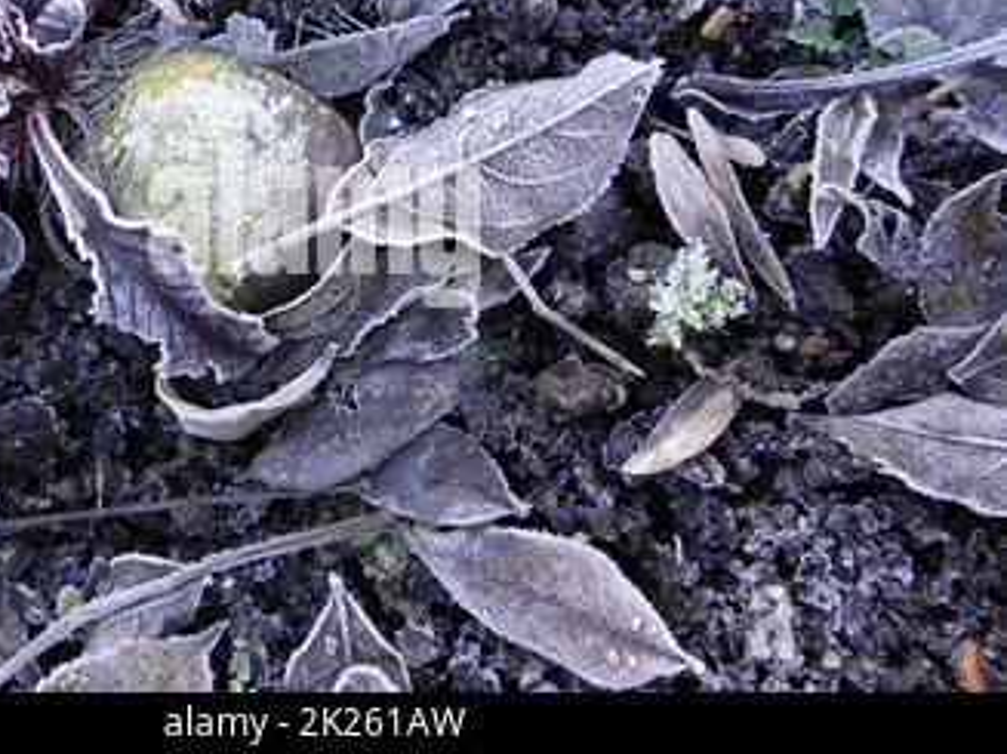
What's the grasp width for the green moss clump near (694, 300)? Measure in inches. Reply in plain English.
A gripper closing on the green moss clump near (694, 300) needs an opening of about 1.0 inches.
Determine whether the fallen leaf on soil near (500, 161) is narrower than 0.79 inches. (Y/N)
N
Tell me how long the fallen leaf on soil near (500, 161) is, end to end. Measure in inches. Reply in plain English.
The true length of the fallen leaf on soil near (500, 161), not its pixel size, is 4.0 inches.
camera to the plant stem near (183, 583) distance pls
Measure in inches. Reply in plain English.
The plant stem near (183, 583) is at a depth of 21.5 inches.
